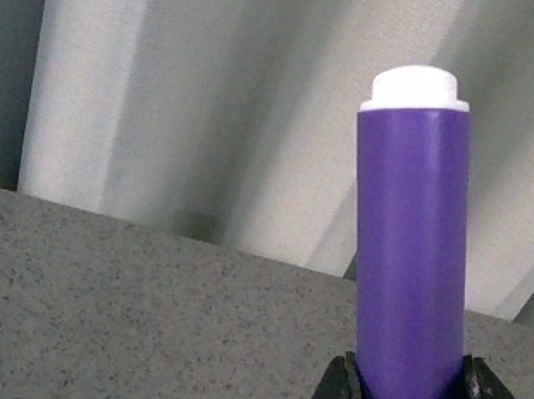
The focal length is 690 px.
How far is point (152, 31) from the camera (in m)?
0.32
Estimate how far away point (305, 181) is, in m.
0.40
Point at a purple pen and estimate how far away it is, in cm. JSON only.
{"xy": [414, 126], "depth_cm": 8.8}
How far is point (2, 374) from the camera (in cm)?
28.3
